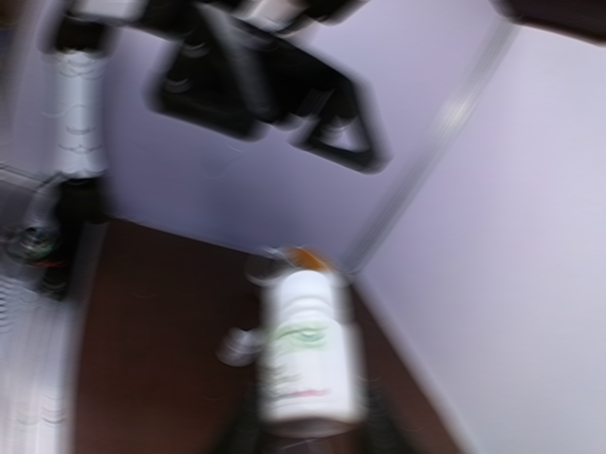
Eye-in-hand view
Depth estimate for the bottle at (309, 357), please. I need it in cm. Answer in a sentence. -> The range from the camera to the bottle at (309, 357) is 8.2 cm.
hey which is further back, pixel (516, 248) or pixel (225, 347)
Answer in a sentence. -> Of pixel (516, 248) and pixel (225, 347), the one farther from the camera is pixel (516, 248).
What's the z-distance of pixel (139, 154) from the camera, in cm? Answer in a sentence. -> Looking through the camera, pixel (139, 154) is about 59.2 cm away.
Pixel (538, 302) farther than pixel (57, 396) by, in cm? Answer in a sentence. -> The camera's distance to pixel (538, 302) is greater than its distance to pixel (57, 396) by 28.6 cm.
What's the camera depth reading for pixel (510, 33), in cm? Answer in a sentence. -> The z-distance from the camera to pixel (510, 33) is 71.9 cm.
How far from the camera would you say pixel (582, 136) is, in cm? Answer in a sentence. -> The camera is separated from pixel (582, 136) by 52.5 cm.
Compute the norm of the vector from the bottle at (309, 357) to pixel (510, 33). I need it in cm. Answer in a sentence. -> distance from the bottle at (309, 357) to pixel (510, 33) is roughly 108.0 cm
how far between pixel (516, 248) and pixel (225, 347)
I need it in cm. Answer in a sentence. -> As the crow flies, pixel (516, 248) to pixel (225, 347) is 63.1 cm.
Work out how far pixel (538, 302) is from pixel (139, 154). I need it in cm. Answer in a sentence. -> The distance separating pixel (538, 302) and pixel (139, 154) is roughly 88.6 cm.
